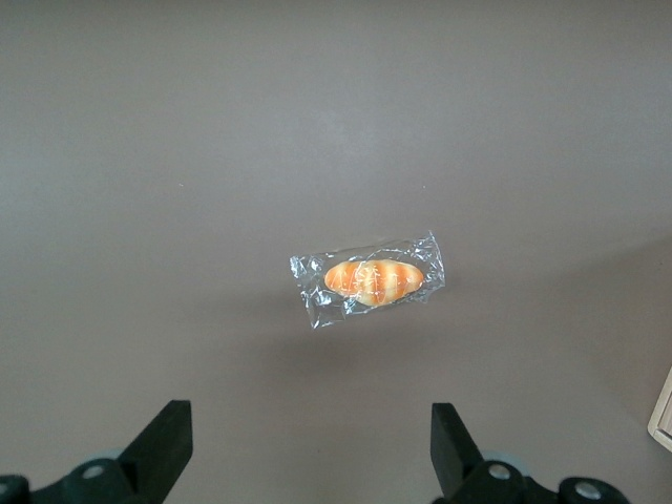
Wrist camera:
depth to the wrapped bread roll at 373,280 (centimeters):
53
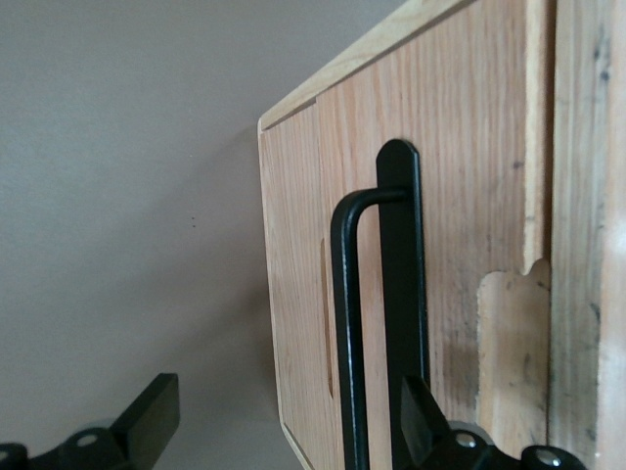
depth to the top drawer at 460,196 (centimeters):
13
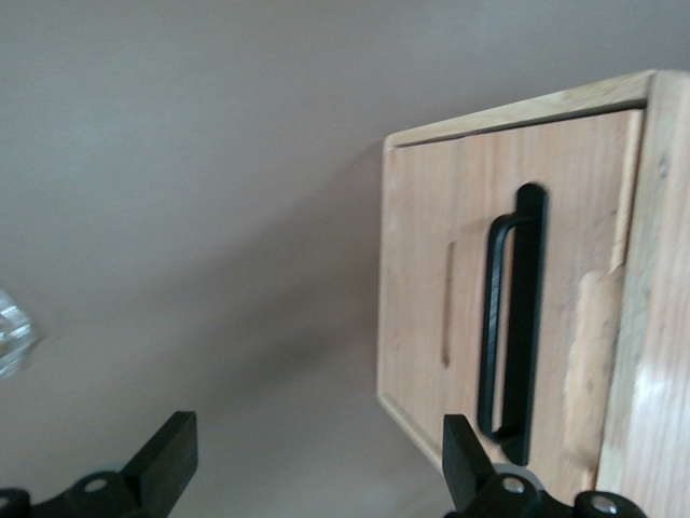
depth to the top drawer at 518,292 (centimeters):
28
